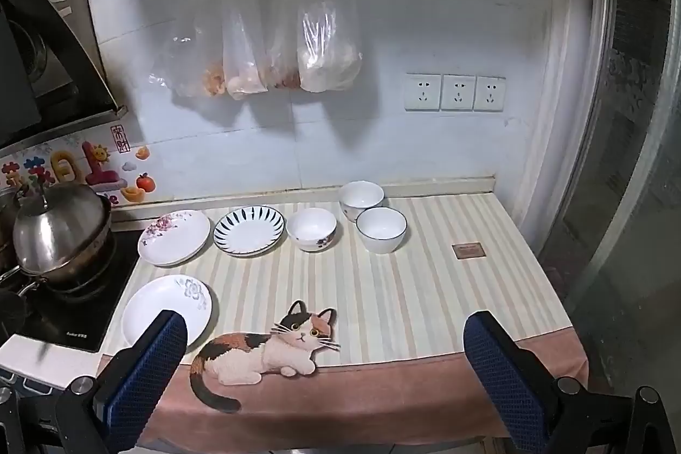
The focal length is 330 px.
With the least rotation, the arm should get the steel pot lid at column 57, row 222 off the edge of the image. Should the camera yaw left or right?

Right.

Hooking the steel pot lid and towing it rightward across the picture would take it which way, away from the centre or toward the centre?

Toward the centre.

